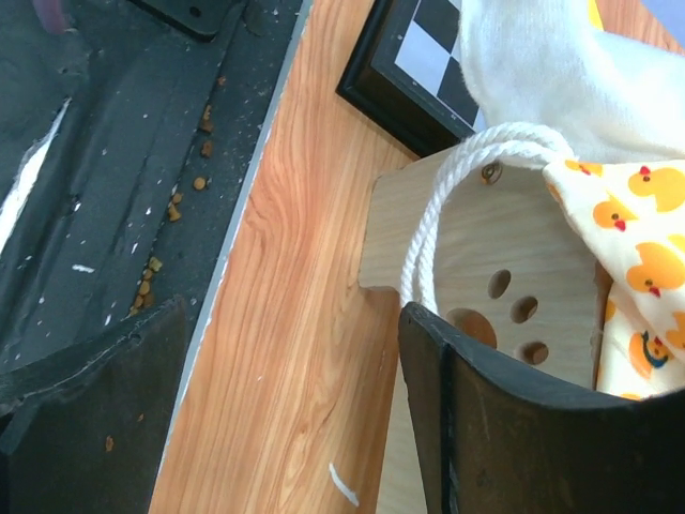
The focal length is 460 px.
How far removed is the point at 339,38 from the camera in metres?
0.30

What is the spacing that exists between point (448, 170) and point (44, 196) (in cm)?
18.0

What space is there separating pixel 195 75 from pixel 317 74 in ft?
0.27

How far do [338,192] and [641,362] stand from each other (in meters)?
0.18

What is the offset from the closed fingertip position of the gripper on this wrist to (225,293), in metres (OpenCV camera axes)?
(-0.047, 0.003, 0.096)

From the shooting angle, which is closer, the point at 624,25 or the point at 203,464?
the point at 203,464

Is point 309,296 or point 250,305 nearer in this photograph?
point 250,305

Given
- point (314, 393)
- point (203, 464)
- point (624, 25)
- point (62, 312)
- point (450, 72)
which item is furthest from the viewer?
point (624, 25)

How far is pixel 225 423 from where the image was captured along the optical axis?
0.24 m

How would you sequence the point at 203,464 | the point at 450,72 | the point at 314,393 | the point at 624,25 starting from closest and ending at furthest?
the point at 203,464 < the point at 314,393 < the point at 450,72 < the point at 624,25

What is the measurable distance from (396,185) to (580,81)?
0.14 metres

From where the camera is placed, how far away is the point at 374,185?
12.14 inches

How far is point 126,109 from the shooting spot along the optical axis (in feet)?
0.74

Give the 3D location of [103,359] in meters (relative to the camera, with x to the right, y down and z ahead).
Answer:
(-0.049, 0.021, 0.091)

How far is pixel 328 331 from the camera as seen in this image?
0.28m

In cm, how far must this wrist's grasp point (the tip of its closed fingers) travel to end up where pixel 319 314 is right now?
12.8

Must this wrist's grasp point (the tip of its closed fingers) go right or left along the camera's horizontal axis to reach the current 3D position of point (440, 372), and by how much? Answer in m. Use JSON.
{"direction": "right", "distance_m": 0.038}

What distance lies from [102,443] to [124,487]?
1.7 centimetres

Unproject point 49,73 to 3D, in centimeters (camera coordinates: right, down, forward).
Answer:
(-13.8, -8.6, 20.5)

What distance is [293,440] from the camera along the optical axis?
0.26m

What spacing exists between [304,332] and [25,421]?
8.17 inches

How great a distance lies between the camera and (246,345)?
0.816 ft

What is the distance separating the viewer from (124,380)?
0.10 metres

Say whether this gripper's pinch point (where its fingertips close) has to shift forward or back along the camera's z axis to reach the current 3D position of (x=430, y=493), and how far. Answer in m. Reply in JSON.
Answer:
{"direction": "back", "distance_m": 0.037}

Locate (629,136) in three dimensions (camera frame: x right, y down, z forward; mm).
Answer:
(92, -39, 154)

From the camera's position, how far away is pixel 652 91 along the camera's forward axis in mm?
152
